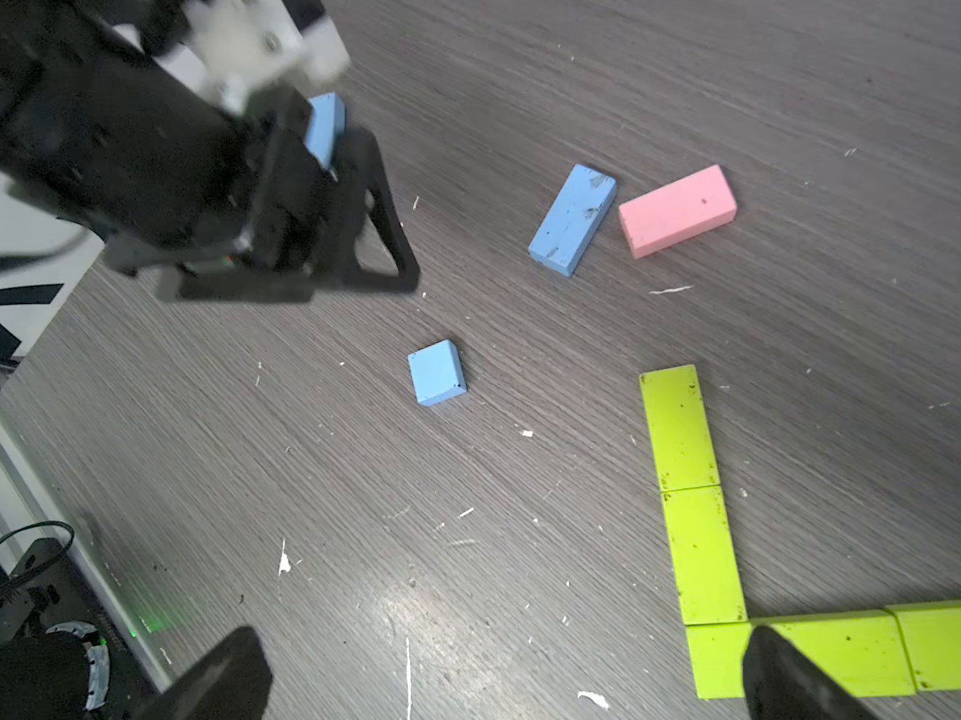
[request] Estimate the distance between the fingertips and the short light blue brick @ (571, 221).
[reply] 25.0 cm
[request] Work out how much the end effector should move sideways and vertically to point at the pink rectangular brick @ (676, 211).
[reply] right: 9.1 cm / up: 3.7 cm
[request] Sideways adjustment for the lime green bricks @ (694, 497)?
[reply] right: 8.9 cm
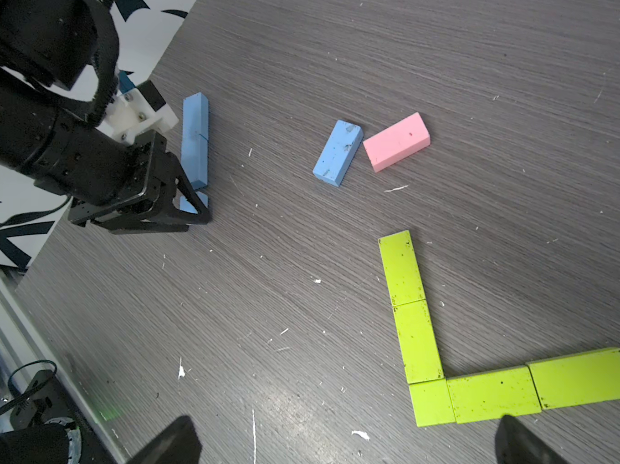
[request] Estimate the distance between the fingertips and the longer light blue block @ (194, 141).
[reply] 39.7 cm
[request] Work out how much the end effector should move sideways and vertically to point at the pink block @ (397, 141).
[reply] right: 4.0 cm / up: 4.7 cm
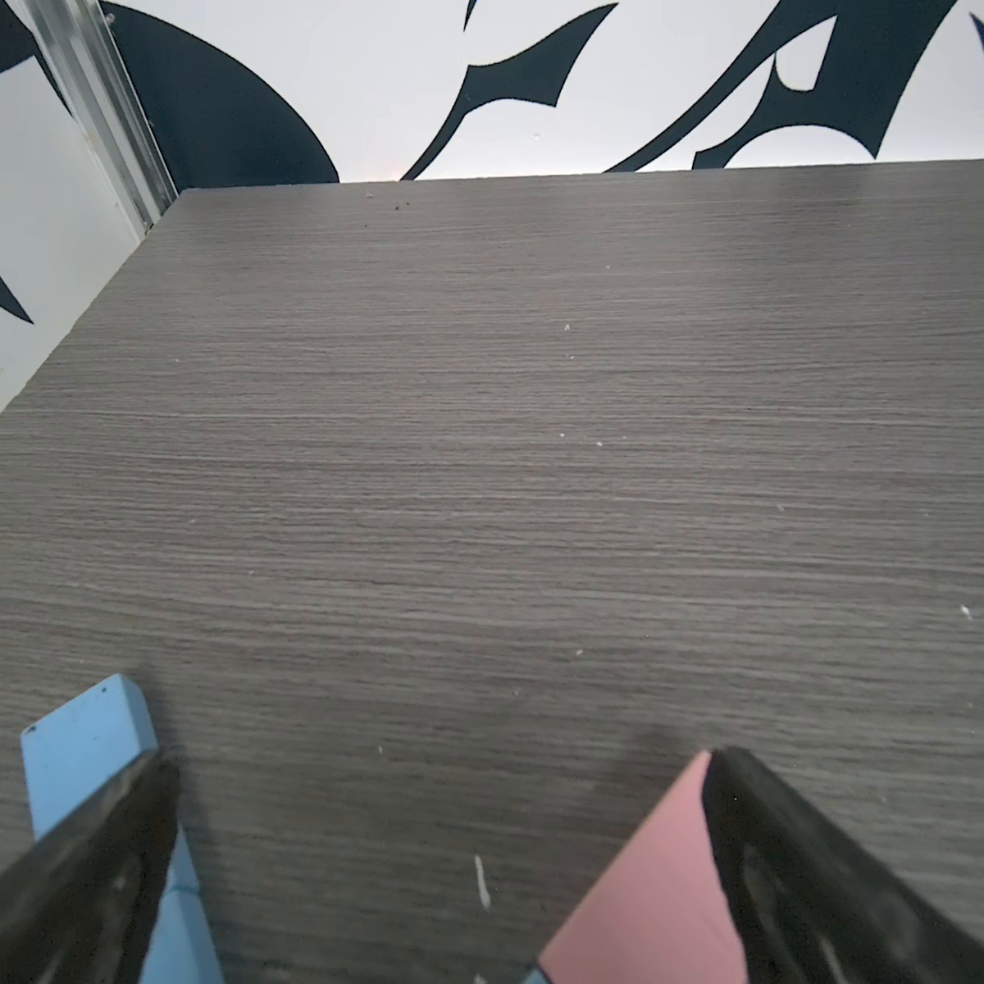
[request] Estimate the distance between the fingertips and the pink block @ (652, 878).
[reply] 7.4 cm
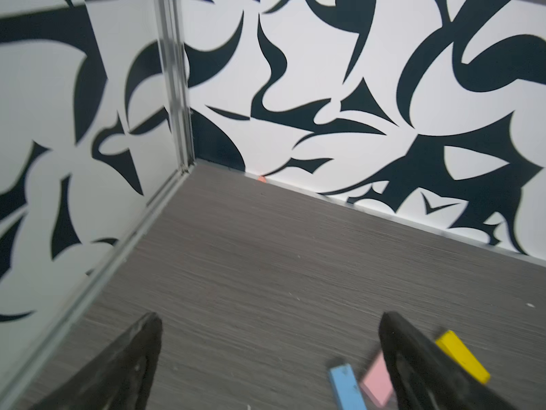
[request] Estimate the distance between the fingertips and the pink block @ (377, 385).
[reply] 29.5 cm
